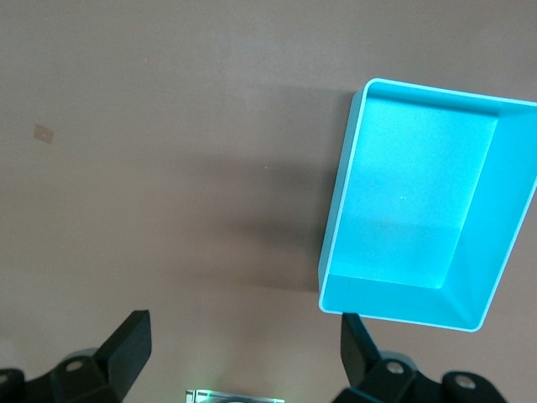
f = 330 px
**How far should the hand move laterally to line up with the turquoise bin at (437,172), in cm? No need to be exact. Just the number. Use signs: + is left.**
-27

**Range to the turquoise bin, in cm? No need to be exact. Just the number.**
50

